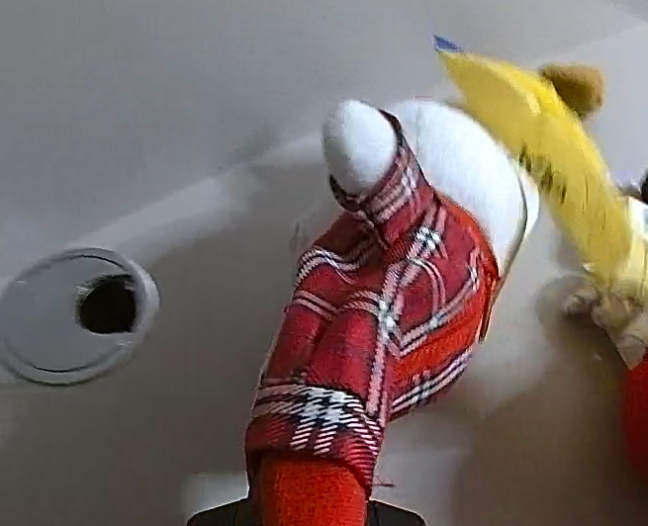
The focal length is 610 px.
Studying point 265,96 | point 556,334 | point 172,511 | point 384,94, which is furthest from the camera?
point 384,94

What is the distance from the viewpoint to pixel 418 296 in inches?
4.66

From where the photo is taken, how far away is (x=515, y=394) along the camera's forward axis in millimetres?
219

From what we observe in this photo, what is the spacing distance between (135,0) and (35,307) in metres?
0.124

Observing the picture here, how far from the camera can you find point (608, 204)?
8.11 inches

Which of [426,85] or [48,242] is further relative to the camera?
[426,85]

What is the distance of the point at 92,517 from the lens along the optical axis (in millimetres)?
172

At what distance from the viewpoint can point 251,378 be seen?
0.214m

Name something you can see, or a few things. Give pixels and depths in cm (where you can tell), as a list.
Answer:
- yellow wrapper (564, 161): 20.6 cm
- white plush toy (376, 309)
- grey cable grommet (74, 314)

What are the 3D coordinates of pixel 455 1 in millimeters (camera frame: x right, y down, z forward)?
(74, -149, 318)

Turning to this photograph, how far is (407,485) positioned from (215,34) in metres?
0.187

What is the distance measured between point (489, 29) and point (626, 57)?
0.593 feet

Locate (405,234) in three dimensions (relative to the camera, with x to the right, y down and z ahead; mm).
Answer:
(16, -6, 123)

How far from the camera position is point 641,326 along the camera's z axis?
209 millimetres

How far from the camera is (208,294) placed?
237mm

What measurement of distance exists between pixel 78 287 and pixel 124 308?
0.023m

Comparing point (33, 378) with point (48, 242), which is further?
point (48, 242)

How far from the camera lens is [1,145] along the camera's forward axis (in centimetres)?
20.0
